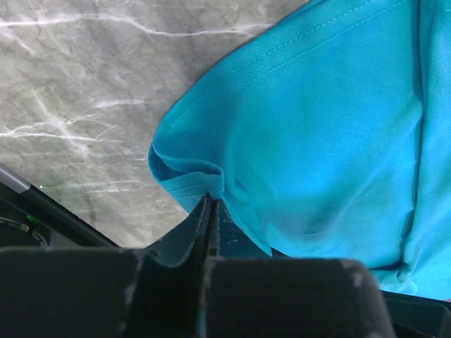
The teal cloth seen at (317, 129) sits nine centimetres from the gripper's fingertips.
